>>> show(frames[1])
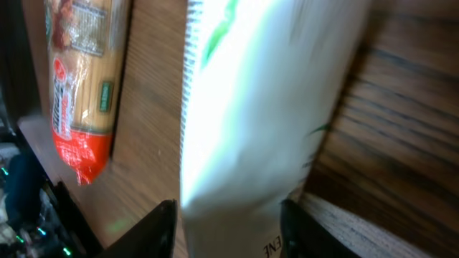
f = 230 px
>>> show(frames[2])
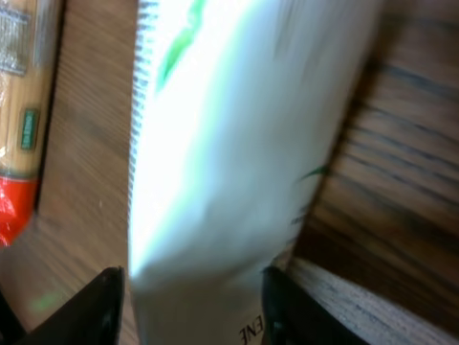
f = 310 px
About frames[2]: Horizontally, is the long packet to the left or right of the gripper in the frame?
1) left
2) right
1
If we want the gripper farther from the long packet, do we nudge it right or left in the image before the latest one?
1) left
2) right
2
